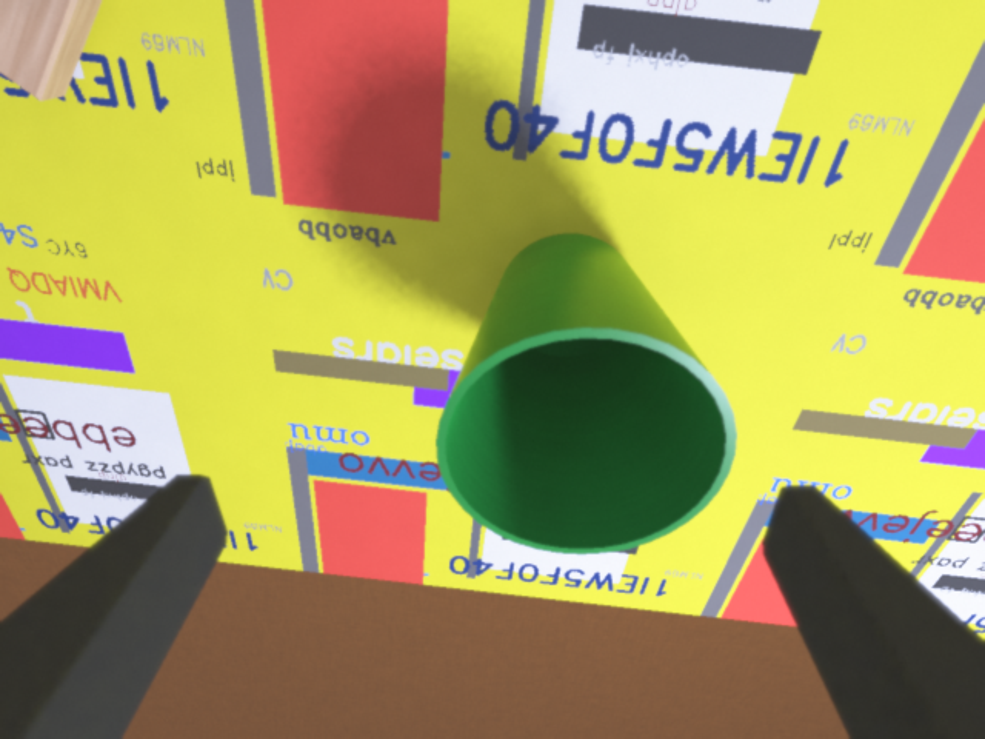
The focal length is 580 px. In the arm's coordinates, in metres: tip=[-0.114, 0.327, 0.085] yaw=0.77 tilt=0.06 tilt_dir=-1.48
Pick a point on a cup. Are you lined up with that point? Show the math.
Cup: at (582, 408)
Spot straight below the gripper: (517, 199)
Error right in the picture ≈ 0.032 m
Error up in the picture ≈ -0.078 m
Picture right, in the arm's axes = (cos(yaw), sin(yaw)) = (cos(0.77), sin(0.77)) = (0.718, 0.696)
Picture up, in the arm's axes = (-sin(yaw), cos(yaw)) = (-0.696, 0.718)
Move = error right × picture right + error up × picture up = 0.032 × (0.718, 0.696) + (-0.078) × (-0.696, 0.718) = (0.077, -0.034) m
Goal = tip + move = (-0.114, 0.327) + (0.077, -0.034) = (-0.037, 0.293) m
Length of the move = √(0.077² + (-0.034)²) = 0.084 m
Lined up (within 0.02 m)? 0.084 ≥ 0.02, so no
